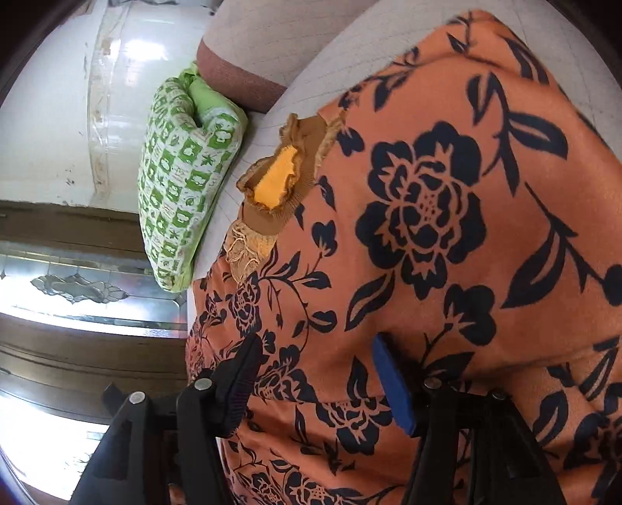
Which is at less depth: point <467, 171> or point <118, 292>? Answer: point <467, 171>
From the camera, how far is point <189, 246>? No need to be exact. Answer: 19in
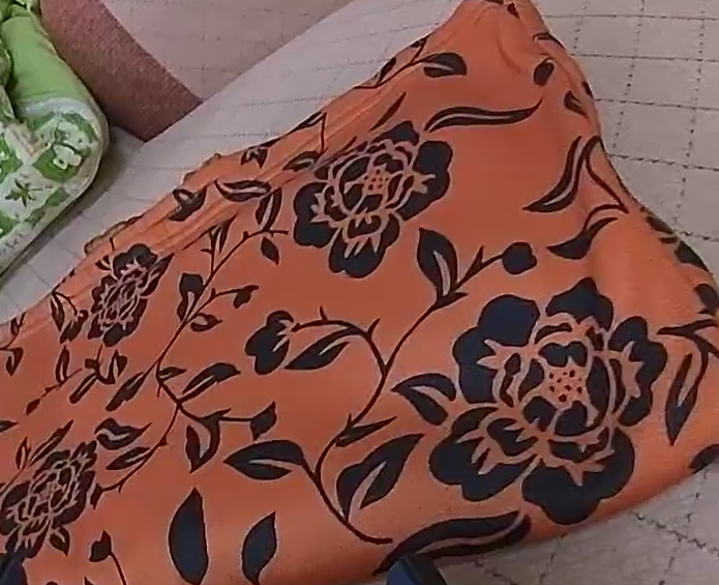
Which is at less depth: point <425, 167> or point <125, 558>? Answer: point <125, 558>
From the camera, how far is point <328, 327>? No need to be exact. Answer: 9in
